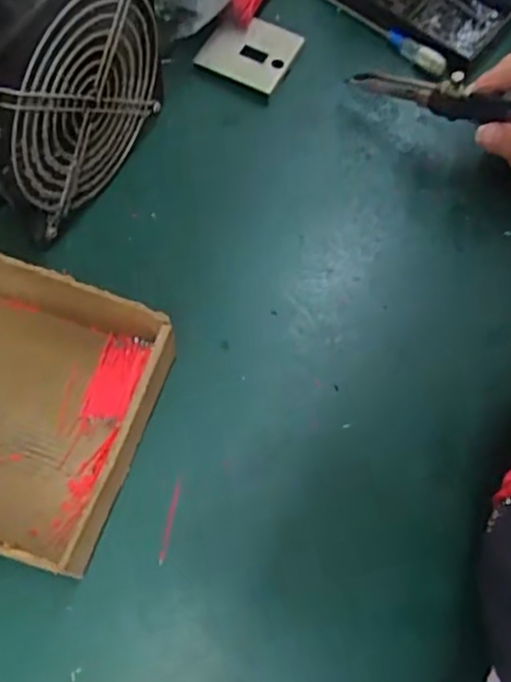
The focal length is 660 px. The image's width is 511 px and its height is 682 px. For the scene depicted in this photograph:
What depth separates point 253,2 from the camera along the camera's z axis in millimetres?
503

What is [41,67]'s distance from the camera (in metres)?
0.326

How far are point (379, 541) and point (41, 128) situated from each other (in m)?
0.294

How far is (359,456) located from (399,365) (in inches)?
2.48

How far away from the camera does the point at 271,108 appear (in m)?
0.489

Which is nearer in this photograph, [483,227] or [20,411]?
[20,411]

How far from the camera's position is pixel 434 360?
0.412 metres

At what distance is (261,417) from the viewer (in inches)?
15.70

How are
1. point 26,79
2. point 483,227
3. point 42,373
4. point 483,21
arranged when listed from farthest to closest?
point 483,21, point 483,227, point 42,373, point 26,79

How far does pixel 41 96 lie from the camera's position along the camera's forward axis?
34.0 centimetres

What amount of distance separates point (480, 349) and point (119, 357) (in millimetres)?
222

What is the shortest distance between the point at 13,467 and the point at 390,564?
0.717 feet

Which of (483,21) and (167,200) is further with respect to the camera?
(483,21)

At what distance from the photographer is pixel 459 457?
385 mm

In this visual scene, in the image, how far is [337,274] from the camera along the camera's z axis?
43.9 centimetres

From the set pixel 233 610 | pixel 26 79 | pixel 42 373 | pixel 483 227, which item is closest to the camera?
pixel 26 79

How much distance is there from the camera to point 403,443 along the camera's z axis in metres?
0.393

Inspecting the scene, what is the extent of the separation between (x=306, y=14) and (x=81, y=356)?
1.073 feet

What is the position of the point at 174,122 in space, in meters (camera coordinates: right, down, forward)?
(-0.059, -0.159, 0.477)

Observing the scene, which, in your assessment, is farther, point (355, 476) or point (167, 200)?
point (167, 200)

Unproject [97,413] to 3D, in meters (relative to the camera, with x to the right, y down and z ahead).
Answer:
(-0.093, 0.043, 0.389)

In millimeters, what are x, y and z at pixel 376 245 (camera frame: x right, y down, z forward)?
(82, -65, 447)

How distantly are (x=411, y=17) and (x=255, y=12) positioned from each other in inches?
4.84
